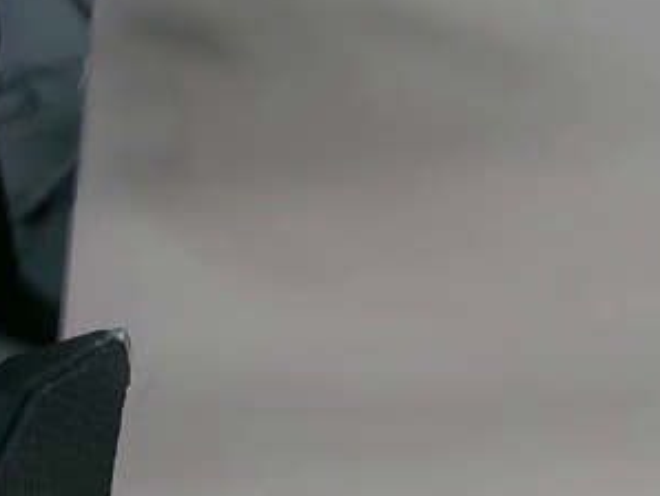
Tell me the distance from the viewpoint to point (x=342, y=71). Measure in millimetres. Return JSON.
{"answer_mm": 243}
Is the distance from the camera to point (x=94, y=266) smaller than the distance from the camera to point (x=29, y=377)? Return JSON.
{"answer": false}
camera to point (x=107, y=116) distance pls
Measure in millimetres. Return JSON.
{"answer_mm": 244}
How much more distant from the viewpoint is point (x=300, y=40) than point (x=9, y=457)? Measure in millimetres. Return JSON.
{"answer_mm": 190}
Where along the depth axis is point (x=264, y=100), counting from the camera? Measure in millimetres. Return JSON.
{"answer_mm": 238}
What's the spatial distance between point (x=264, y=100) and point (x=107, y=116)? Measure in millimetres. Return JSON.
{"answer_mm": 44}
